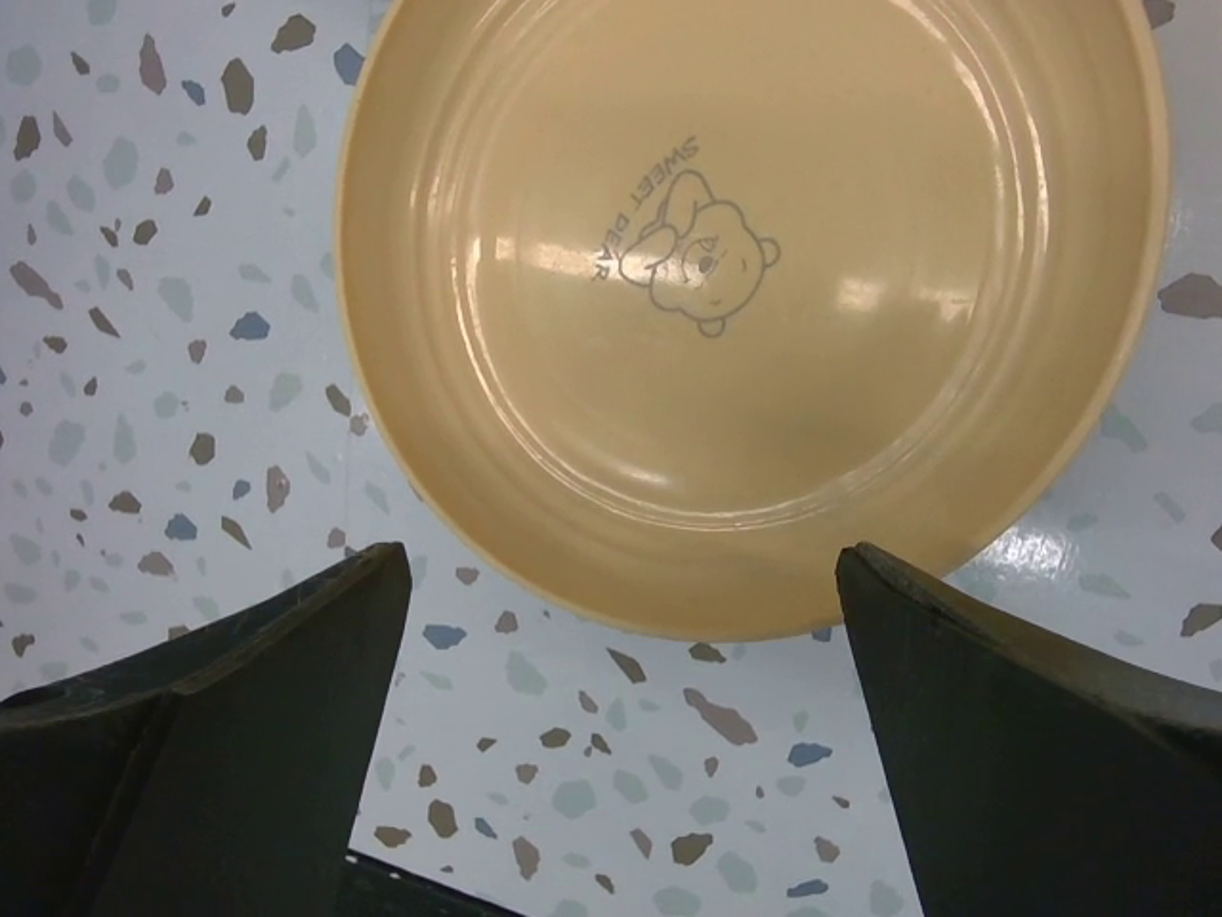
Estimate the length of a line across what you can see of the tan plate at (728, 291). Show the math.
True size: about 19.3 cm
Opposite edges: (346, 319), (1140, 319)
Size in pixels = 1140 - 346 = 794 px
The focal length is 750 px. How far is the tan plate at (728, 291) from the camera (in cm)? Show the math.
Depth = focal length * true size / size in pixels = 750 * 19.3 / 794 = 18.2 cm
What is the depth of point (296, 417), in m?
0.302
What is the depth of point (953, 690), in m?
0.098
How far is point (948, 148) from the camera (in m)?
0.176
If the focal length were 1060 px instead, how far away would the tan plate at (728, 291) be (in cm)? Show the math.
Depth = focal length * true size / size in pixels = 1060 * 19.3 / 794 = 25.8 cm
